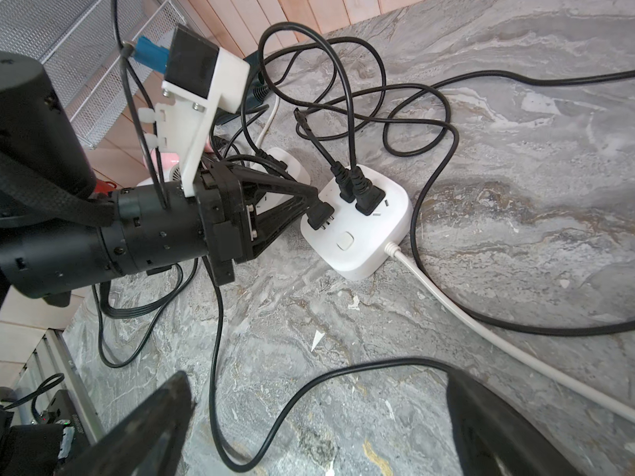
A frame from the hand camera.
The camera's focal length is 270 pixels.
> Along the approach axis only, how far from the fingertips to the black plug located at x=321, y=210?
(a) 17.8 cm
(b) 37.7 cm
a
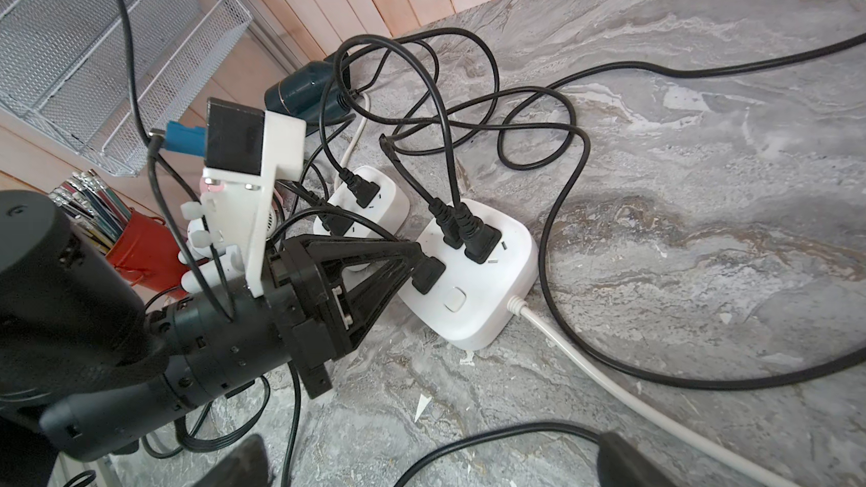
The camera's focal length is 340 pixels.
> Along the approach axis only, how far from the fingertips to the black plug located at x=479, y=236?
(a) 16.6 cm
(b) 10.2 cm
a
